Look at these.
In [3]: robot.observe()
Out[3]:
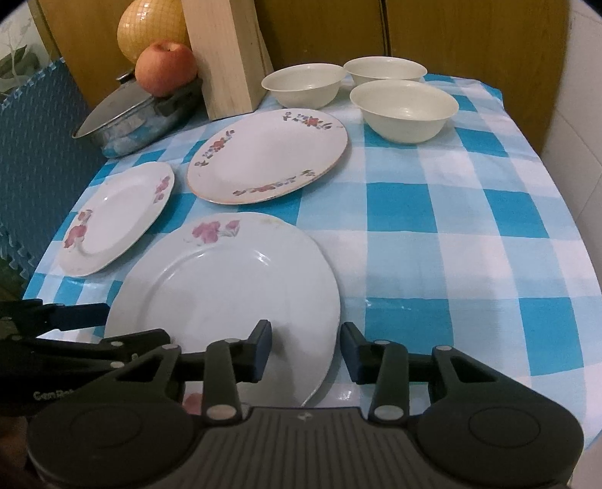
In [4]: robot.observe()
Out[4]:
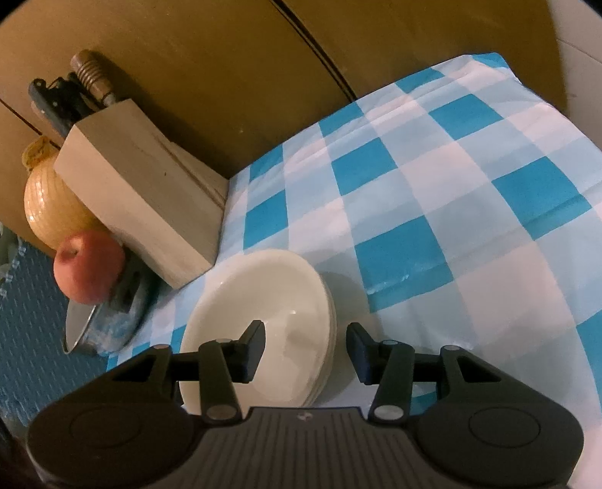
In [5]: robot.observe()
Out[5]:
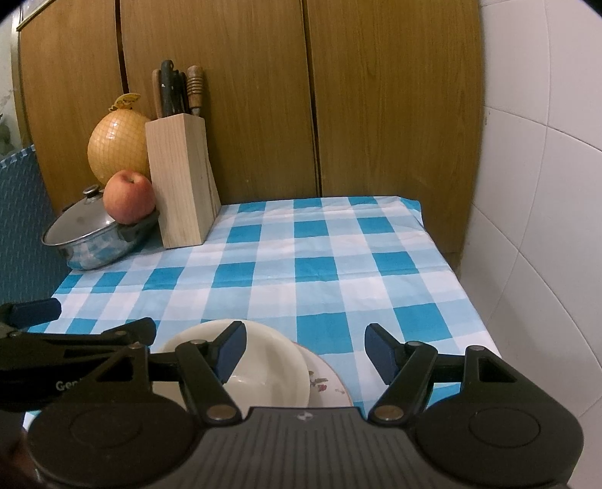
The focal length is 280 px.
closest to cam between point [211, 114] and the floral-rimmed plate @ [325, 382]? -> The floral-rimmed plate @ [325, 382]
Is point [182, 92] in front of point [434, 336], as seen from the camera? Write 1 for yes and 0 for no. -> 0
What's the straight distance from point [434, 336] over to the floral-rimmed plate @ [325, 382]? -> Approx. 0.143m
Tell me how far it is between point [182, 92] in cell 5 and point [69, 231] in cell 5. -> Approx. 0.330m
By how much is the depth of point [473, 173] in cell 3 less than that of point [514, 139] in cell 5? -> 0.175m
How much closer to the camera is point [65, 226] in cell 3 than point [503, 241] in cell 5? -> 0.163m
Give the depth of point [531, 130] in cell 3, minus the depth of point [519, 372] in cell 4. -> 0.322m
